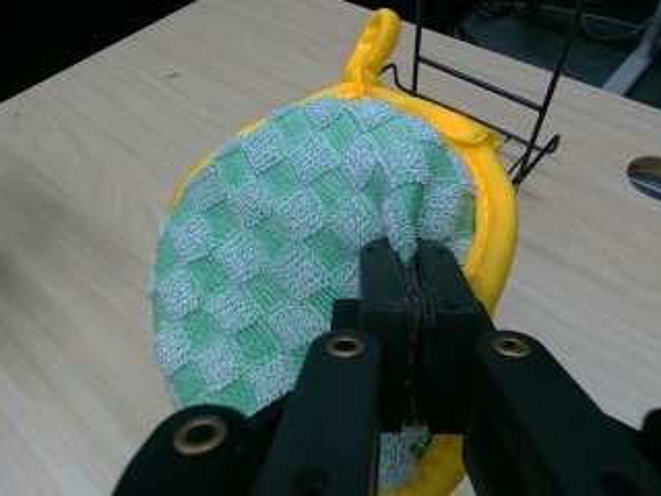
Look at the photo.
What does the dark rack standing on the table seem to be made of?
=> Thin metal wire
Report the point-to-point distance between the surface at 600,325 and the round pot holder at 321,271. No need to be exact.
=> 0.22 m
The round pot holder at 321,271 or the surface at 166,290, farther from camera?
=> the surface at 166,290
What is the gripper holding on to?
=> The gripper is pinching a round, checkered cloth pad with a hanging loop.
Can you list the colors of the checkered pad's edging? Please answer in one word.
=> Yellow
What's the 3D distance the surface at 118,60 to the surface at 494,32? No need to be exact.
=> 1.50 m
